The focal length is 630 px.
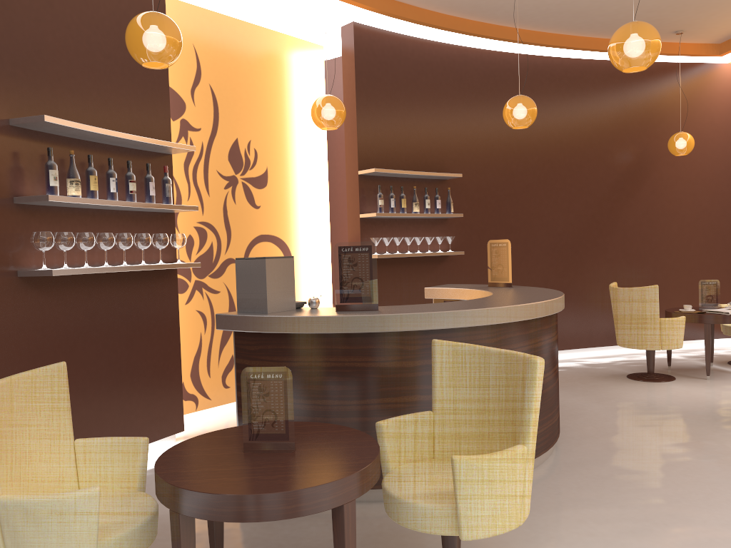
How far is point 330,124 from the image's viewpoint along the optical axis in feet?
17.3

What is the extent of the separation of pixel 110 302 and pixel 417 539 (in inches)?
101

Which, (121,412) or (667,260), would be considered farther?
(667,260)

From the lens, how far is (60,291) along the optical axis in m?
3.94

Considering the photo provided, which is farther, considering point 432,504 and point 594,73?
point 594,73

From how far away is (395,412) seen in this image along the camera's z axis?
3.62 metres

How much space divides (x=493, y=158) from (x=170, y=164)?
4151 millimetres

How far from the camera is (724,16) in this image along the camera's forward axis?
7239 millimetres

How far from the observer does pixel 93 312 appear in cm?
419

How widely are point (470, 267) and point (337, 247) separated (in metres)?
3.94

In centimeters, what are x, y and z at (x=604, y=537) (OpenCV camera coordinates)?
(118, 131, 314)

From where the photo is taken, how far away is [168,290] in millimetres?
4807

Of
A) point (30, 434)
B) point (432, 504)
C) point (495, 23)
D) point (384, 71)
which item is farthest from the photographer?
point (495, 23)

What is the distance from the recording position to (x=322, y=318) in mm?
3573

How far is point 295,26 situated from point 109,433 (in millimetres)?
4593

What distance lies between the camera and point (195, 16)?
5.93m

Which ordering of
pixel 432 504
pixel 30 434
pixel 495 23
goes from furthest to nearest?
1. pixel 495 23
2. pixel 30 434
3. pixel 432 504

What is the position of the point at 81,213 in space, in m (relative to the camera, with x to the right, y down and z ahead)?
(-1.84, -0.39, 4.11)

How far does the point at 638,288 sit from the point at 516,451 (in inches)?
179

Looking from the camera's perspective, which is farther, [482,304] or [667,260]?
[667,260]

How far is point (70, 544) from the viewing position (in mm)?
2146

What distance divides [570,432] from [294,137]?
13.4 feet

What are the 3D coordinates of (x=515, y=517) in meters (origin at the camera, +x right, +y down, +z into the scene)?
(0.59, 0.95, 2.47)
